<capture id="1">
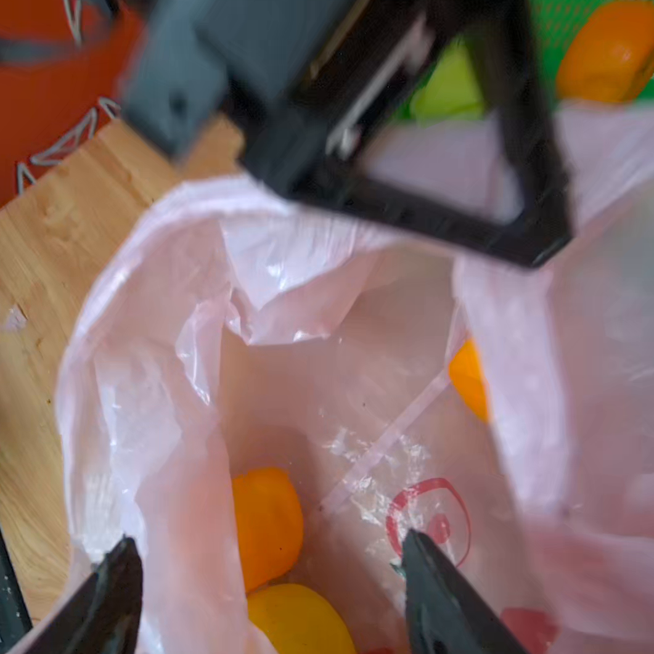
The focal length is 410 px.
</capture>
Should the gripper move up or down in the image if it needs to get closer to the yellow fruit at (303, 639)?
down
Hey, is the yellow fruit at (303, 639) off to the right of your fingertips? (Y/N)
Y
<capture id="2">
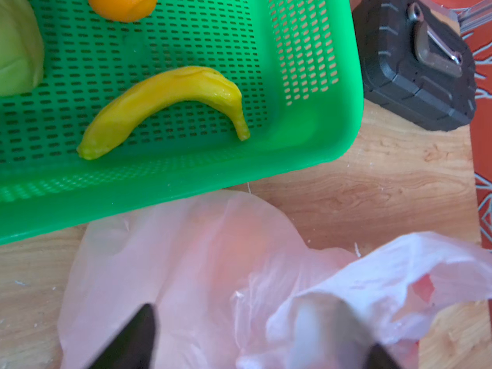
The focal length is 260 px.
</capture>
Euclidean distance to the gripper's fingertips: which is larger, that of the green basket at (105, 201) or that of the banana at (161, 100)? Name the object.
the banana
